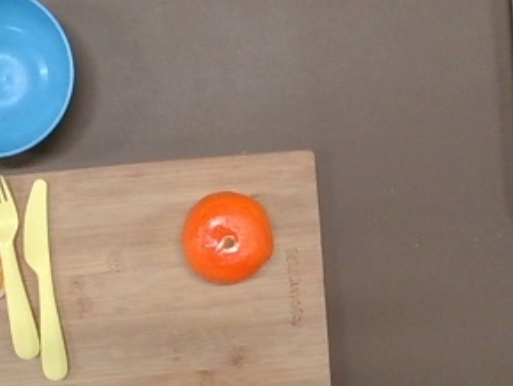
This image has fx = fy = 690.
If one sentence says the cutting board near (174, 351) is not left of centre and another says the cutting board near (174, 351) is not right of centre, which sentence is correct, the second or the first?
the second

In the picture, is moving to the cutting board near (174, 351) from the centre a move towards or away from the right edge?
away from

